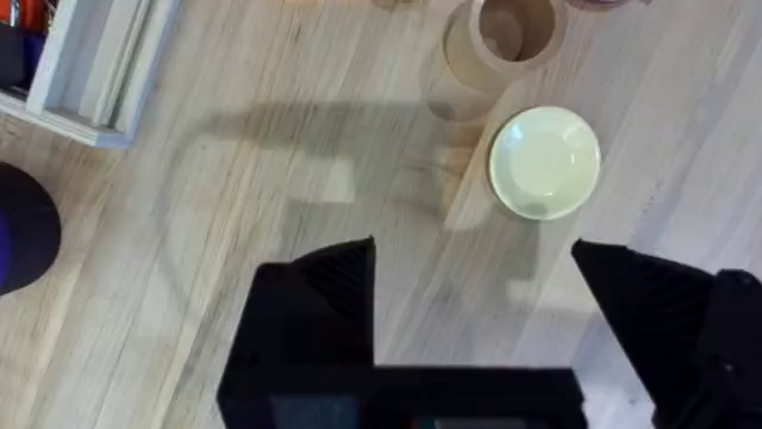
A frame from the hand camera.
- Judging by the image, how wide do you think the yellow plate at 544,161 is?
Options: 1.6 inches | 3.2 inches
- 3.2 inches
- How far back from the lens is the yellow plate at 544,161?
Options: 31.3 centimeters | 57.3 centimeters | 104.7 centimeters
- 31.3 centimeters
